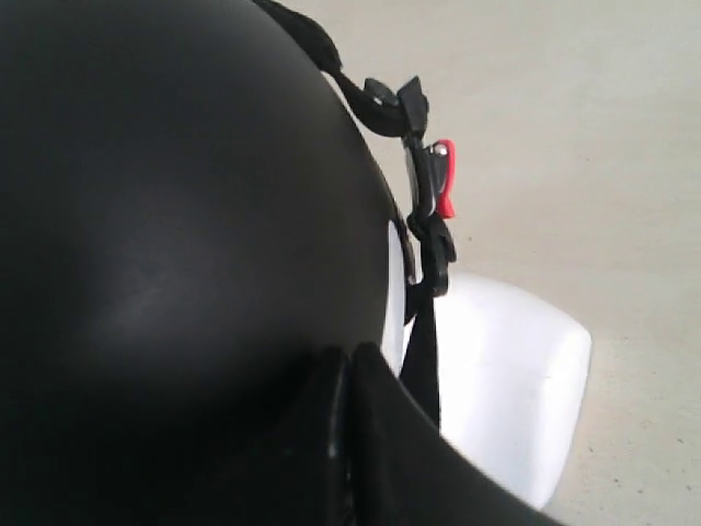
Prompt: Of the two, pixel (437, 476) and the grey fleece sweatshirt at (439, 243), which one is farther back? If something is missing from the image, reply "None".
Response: None

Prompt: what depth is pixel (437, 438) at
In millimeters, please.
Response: 80 mm

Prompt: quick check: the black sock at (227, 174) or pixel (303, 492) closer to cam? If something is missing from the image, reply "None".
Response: None

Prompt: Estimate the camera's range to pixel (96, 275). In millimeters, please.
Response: 87 mm

